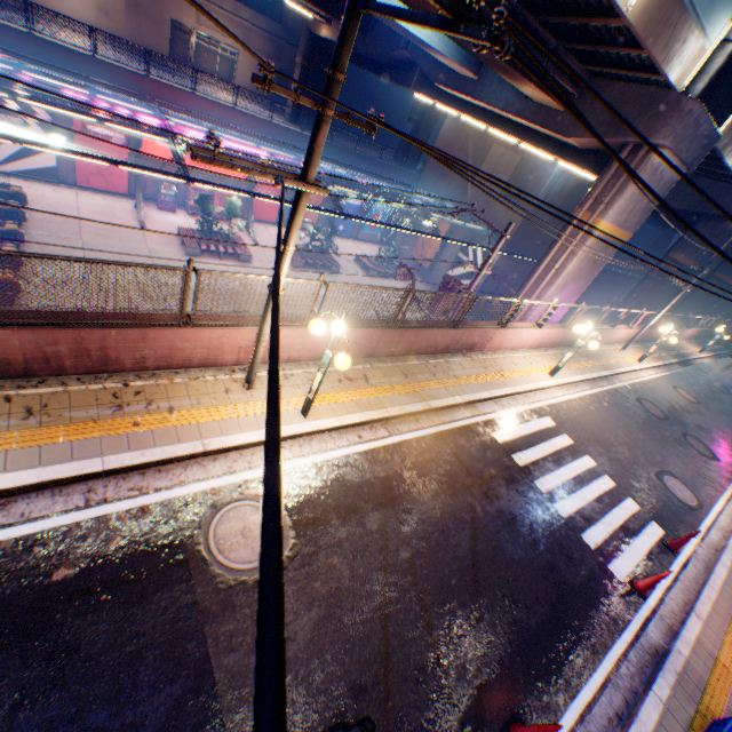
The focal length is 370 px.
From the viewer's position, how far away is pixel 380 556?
6129 millimetres

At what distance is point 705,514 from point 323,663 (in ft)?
41.7

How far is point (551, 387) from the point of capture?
1365 centimetres

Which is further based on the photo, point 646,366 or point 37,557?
point 646,366

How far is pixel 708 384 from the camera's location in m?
23.2

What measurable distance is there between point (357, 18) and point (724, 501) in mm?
16899

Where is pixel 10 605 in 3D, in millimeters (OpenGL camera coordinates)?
(-3919, -2644, -4039)

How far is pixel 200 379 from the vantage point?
723 centimetres

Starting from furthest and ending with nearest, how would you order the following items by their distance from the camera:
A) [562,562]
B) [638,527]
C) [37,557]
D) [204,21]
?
[204,21] → [638,527] → [562,562] → [37,557]

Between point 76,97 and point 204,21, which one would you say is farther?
point 204,21

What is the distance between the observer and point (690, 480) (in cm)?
1245

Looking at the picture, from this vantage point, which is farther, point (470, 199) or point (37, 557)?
point (470, 199)

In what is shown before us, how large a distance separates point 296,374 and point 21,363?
4.66 meters

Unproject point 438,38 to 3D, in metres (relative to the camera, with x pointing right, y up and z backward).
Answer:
(3.15, 14.23, -15.89)

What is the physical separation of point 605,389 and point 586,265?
217 inches

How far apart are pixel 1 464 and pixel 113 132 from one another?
24.9 meters

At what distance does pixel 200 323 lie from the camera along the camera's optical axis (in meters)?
6.68

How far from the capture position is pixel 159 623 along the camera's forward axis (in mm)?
4406

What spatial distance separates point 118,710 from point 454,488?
20.3ft

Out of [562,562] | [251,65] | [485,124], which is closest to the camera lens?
[562,562]

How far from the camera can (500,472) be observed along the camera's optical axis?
8938mm

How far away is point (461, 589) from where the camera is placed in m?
6.25

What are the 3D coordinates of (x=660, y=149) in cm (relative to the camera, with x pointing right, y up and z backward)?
(1052, 774, -1308)
